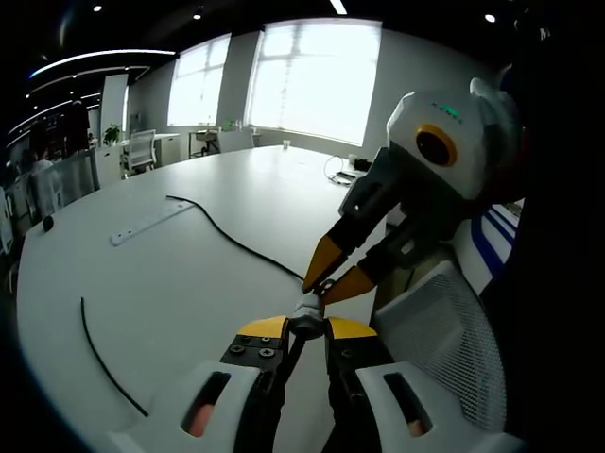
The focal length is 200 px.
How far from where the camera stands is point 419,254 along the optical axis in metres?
0.125

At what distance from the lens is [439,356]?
0.538 ft

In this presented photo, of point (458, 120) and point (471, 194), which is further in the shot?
point (471, 194)

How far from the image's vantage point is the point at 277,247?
0.457 meters

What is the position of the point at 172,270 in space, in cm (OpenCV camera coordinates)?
(-26.4, 8.3, 32.8)

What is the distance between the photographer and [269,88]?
2.433m

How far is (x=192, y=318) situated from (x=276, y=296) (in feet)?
0.495

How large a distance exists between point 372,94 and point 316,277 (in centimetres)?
252.2

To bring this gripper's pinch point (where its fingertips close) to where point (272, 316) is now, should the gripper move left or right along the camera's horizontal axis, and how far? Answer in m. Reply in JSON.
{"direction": "left", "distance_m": 0.056}

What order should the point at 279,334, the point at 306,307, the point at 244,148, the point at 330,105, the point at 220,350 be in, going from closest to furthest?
the point at 279,334
the point at 306,307
the point at 220,350
the point at 244,148
the point at 330,105

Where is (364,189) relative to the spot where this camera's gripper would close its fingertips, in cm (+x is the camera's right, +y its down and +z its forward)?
(4.2, -8.9, 3.3)

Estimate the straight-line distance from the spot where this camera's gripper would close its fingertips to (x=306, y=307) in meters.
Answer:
0.010

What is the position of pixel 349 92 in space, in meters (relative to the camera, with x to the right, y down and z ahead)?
(0.554, -1.747, 2.073)

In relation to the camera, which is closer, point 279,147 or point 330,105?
point 279,147

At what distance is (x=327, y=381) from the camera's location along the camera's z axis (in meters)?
0.210

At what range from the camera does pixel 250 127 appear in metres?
2.742

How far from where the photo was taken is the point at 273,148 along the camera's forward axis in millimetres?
1719

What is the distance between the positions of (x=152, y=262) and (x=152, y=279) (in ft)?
0.174

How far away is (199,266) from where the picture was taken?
357 mm

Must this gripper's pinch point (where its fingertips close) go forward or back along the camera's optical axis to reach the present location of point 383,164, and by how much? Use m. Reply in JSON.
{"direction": "forward", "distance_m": 0.028}

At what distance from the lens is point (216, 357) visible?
0.213 m

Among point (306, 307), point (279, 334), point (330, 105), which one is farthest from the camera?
point (330, 105)

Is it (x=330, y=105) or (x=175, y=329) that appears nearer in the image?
(x=175, y=329)

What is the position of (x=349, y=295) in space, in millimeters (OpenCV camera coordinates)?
(32, 49, 138)

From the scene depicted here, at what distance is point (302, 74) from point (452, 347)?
306.0cm

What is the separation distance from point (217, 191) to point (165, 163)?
3.193m

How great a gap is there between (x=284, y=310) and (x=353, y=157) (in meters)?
1.613
